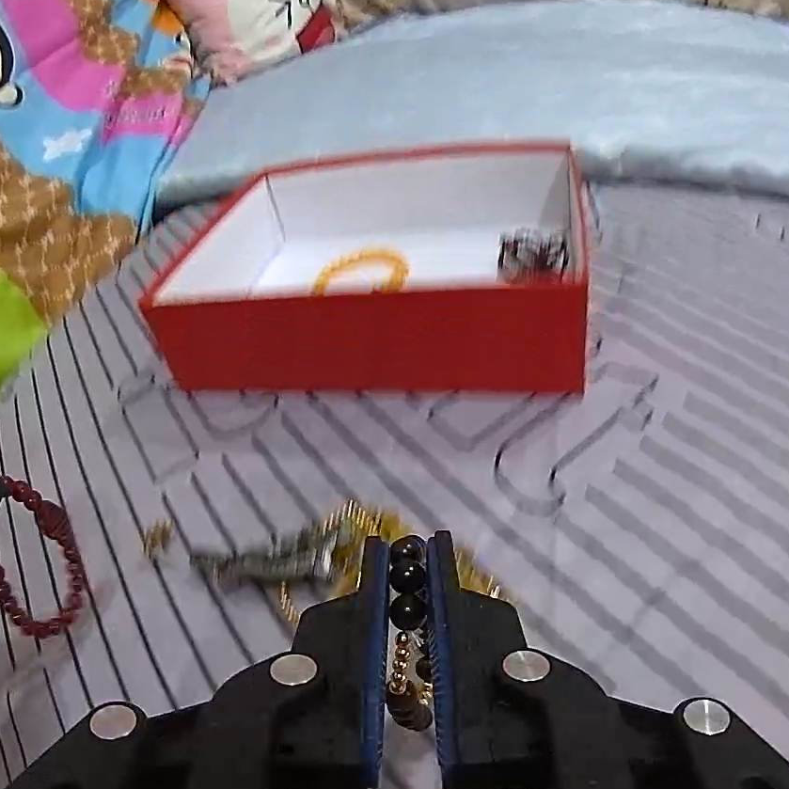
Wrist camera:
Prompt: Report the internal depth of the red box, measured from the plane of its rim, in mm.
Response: 62

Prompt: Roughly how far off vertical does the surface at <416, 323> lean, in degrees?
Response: 2

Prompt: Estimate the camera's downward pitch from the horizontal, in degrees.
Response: 42

